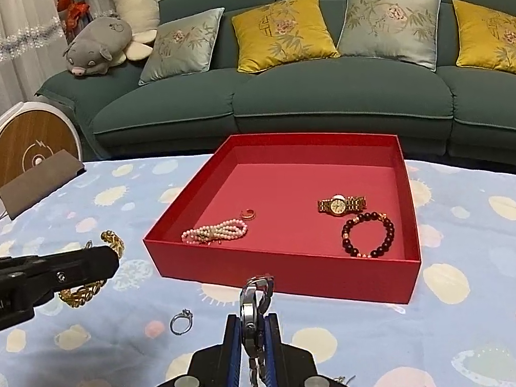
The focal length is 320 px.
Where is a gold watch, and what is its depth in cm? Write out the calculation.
Location: (337, 205)
Endpoints: (317, 205), (365, 205)
Size in pixels = 365 − 317 = 48 px
Real size ≈ 5.4 cm
Depth = focal length × real size / size in pixels = 320 × 5.4 / 48 = 36.0 cm
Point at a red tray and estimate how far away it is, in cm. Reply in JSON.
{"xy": [277, 175], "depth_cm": 42.7}
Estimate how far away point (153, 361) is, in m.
0.24
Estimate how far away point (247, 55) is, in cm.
116.6
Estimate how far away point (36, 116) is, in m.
1.00
